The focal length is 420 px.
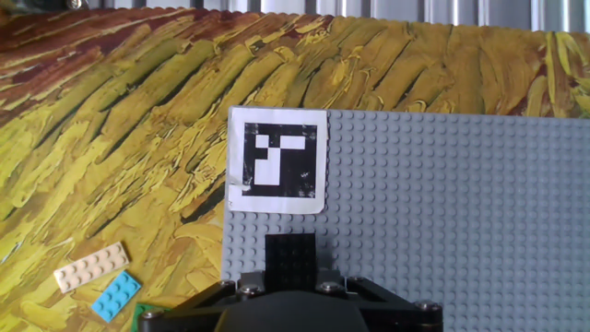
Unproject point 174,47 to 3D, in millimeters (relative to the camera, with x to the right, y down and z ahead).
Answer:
(-85, -79, 288)

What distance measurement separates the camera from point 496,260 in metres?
0.285

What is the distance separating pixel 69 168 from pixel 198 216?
9.2 centimetres

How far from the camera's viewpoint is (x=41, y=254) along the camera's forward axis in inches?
10.98

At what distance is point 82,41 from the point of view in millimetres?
286

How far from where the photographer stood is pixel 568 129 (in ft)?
0.954

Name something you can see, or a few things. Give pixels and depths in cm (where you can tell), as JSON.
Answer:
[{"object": "corner marker tag", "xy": [277, 159], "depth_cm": 28.3}, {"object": "flat black studded block", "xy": [290, 260]}]

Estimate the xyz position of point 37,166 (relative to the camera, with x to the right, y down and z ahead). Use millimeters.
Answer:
(-176, 3, 282)

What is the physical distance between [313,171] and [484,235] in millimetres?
124

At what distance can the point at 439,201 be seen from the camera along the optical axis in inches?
11.22

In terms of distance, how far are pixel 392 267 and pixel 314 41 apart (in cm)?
16.4

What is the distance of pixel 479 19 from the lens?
0.296 metres

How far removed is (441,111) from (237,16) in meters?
0.156

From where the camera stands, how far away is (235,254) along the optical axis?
0.281m

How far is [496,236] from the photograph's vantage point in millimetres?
286
